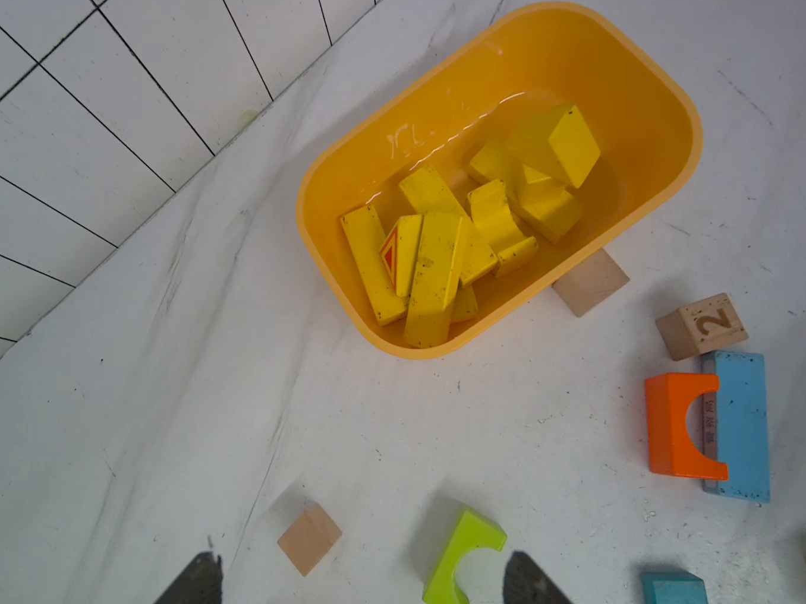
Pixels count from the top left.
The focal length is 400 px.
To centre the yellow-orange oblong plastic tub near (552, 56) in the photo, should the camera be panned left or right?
right
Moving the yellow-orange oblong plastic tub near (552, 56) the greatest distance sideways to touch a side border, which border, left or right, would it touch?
left
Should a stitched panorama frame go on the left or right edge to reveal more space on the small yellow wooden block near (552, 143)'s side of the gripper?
right
